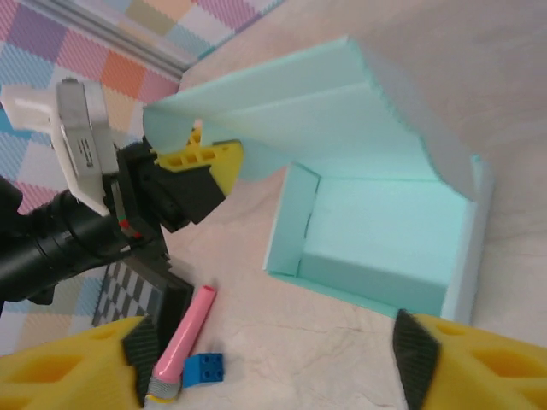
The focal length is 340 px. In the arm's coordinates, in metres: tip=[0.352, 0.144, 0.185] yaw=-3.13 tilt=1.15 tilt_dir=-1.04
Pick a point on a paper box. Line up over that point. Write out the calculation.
Paper box: pixel (379, 230)
Spot straight below the gripper: (494, 349)
Offset right in the picture ≈ -0.057 m
Offset up in the picture ≈ 0.092 m
Picture right, in the arm's axes = (cos(yaw), sin(yaw)) = (cos(-3.13), sin(-3.13)) = (-1.000, -0.012)
Picture up, in the arm's axes = (-sin(yaw), cos(yaw)) = (0.012, -1.000)
Move = offset right * picture right + offset up * picture up = -0.057 * (-1.000, -0.012) + 0.092 * (0.012, -1.000) = (0.058, -0.091) m
Target = tip + move = (0.352, 0.144) + (0.058, -0.091) = (0.410, 0.053) m
Distance to move = sqrt(0.058^2 + (-0.091)^2) = 0.108 m
Already lined up (within 0.02 m)? 0.108 >= 0.02, so no
